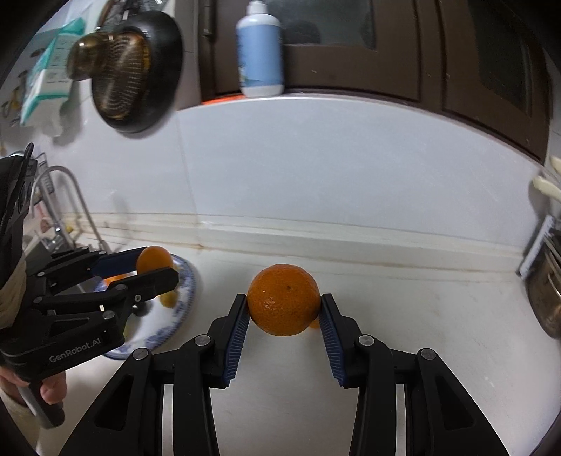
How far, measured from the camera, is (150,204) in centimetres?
36.4

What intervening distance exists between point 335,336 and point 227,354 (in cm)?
4.1

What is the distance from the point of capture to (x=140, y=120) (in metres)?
0.236

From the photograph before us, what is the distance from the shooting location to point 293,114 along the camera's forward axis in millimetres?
236

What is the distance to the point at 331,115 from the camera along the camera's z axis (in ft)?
0.747

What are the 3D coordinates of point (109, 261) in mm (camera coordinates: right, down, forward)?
(-138, 16, 129)

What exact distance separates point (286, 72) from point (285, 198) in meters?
0.199

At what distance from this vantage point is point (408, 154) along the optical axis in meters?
0.234

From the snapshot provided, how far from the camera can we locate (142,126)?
0.252 meters

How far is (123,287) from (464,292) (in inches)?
17.27

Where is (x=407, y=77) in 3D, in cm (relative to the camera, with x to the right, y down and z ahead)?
(18.6, -24.6, 21.3)

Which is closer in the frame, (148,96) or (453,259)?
(148,96)

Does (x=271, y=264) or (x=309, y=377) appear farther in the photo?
(x=271, y=264)

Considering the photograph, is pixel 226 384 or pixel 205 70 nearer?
pixel 226 384

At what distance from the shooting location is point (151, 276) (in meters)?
0.124

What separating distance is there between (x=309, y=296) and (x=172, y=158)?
12.48 inches

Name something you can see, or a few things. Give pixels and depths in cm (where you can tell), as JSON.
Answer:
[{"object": "blue bottle", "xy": [259, 49]}, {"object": "plate", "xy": [186, 291], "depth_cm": 28.2}, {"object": "black pan", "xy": [164, 58]}]

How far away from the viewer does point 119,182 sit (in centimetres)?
34.4
